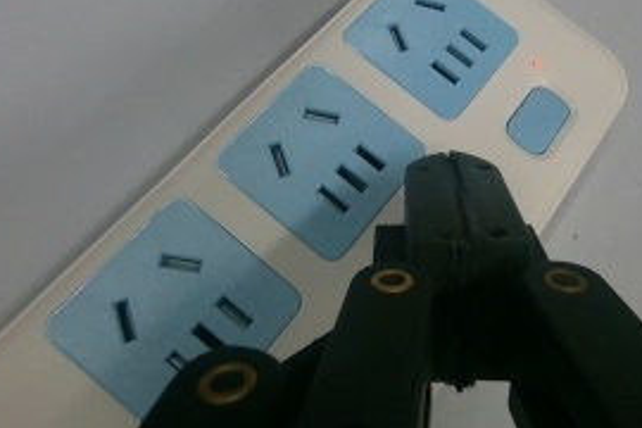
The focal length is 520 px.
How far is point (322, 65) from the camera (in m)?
0.120
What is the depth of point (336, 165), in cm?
11.3
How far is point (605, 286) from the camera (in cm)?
7.1
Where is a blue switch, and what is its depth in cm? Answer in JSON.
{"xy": [538, 120], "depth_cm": 12.9}
